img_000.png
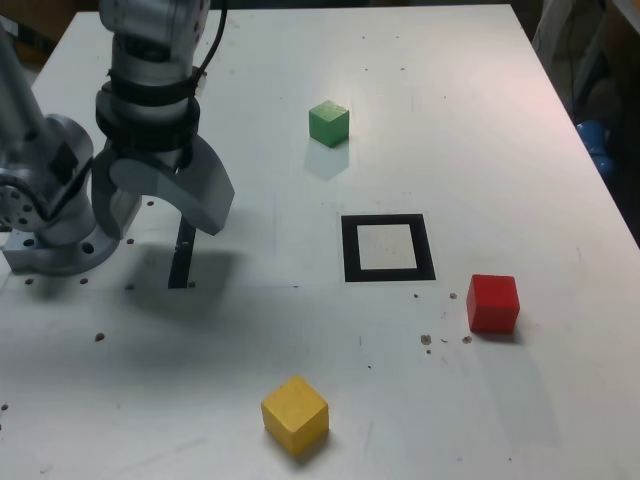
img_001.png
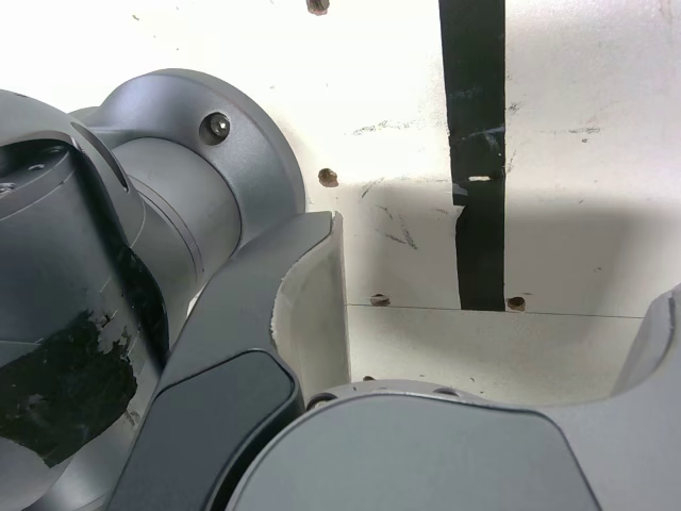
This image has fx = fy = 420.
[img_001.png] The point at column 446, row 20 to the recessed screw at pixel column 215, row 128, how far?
about 0.097m
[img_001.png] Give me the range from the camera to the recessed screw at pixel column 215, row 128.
about 0.172m
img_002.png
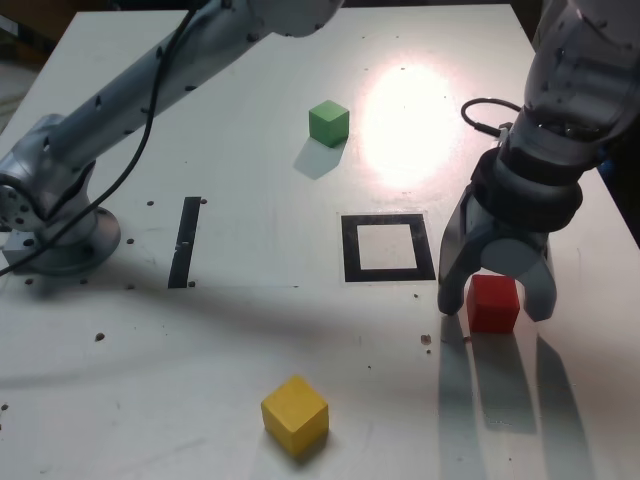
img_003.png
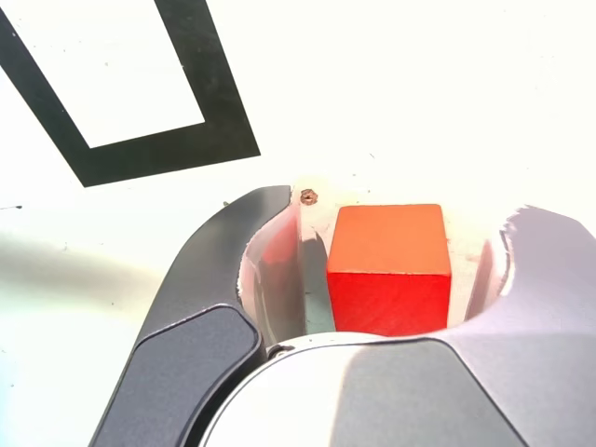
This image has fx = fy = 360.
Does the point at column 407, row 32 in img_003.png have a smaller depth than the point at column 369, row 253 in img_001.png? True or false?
true
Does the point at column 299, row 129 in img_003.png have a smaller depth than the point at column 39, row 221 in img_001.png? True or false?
false
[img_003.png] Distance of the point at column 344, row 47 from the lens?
about 0.116m
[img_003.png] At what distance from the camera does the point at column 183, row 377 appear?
about 0.063m
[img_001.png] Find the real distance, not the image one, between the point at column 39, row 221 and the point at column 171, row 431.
about 0.062m
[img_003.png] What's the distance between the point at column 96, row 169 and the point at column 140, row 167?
about 0.024m
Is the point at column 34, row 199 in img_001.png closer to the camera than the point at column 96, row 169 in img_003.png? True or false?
true
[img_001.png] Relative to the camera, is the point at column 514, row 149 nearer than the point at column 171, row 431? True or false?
false
